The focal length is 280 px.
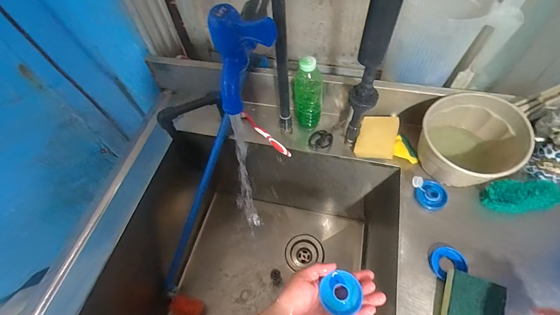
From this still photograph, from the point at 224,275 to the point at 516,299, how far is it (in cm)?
67.7

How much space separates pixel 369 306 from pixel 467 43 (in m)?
0.464

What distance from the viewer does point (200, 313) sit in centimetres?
76.3

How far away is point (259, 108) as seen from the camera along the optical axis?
0.711 m

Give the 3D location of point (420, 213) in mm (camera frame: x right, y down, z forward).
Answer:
(272, 108, 536)

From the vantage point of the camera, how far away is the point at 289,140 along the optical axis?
67.2 centimetres

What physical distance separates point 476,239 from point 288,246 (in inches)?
20.11

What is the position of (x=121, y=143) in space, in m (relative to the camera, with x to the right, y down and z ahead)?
(-0.503, -0.046, 0.879)

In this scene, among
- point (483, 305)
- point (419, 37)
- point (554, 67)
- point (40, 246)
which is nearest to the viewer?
point (483, 305)

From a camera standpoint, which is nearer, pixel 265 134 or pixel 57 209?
pixel 265 134

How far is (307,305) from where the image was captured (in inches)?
13.96

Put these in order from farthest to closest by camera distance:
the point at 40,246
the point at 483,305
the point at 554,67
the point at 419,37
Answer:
the point at 40,246
the point at 554,67
the point at 419,37
the point at 483,305

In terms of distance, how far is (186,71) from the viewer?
2.524 feet

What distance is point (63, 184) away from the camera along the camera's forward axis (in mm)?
749

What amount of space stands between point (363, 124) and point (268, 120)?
23.8cm

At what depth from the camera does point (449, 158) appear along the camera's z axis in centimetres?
57.8

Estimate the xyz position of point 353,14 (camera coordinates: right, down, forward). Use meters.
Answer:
(0.159, -0.311, 0.603)

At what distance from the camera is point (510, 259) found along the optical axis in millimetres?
484

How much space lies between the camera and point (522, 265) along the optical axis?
1.560ft

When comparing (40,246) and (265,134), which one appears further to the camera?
(40,246)

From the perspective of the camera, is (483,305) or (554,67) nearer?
(483,305)

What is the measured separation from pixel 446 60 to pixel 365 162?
247 mm

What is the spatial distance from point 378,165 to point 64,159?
31.52 inches
